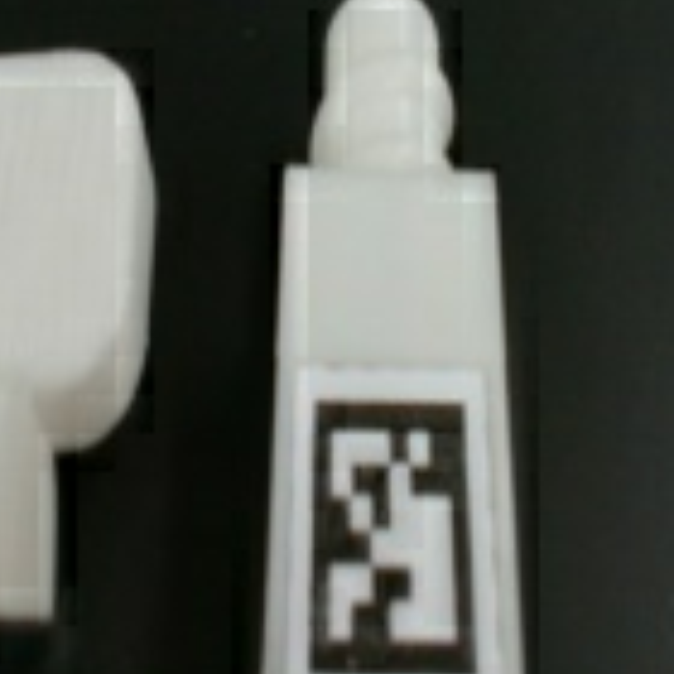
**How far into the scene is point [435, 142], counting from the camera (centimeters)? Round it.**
about 12 centimeters

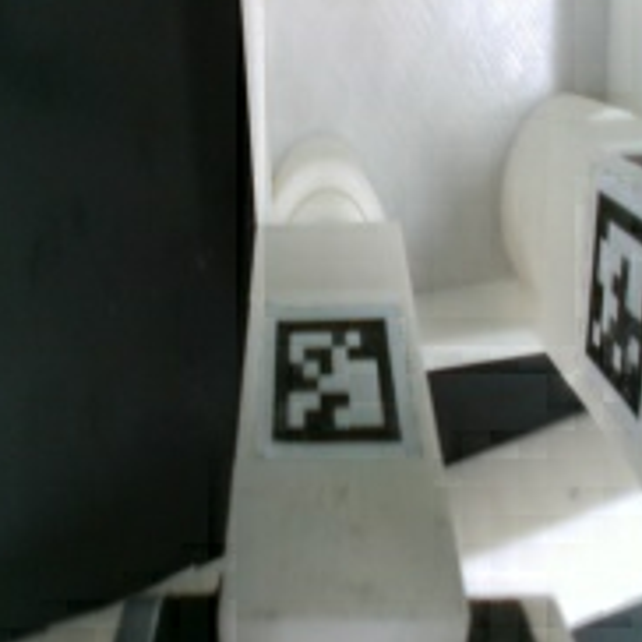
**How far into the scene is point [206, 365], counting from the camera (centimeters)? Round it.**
about 17 centimeters

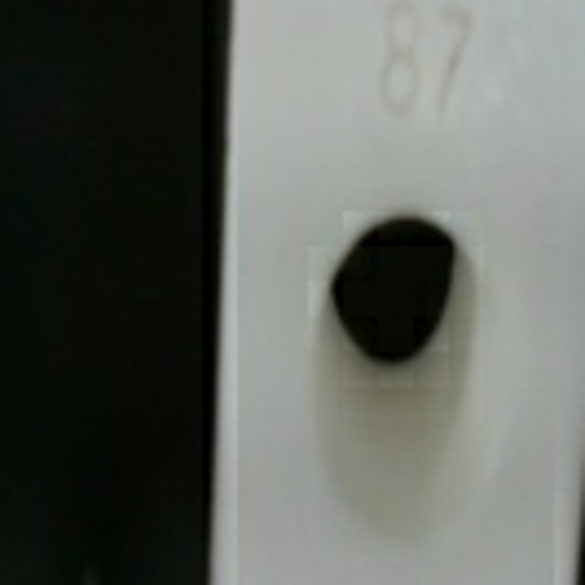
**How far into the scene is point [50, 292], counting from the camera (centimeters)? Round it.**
about 9 centimeters

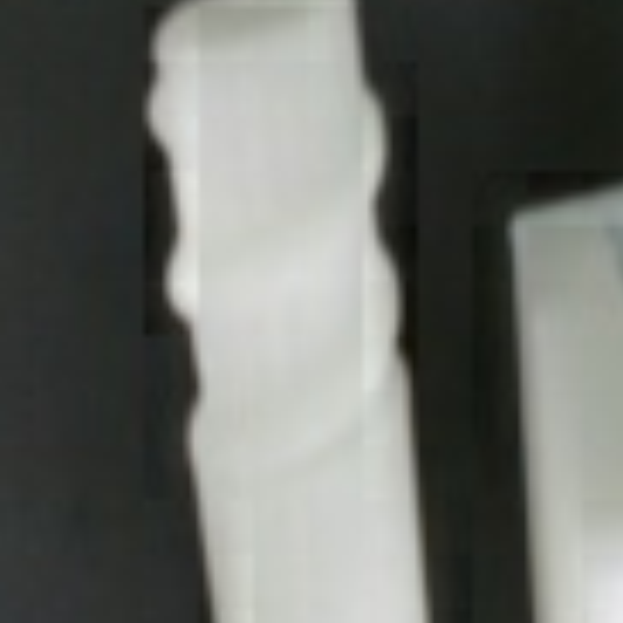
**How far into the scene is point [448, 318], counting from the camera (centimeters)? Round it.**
about 14 centimeters

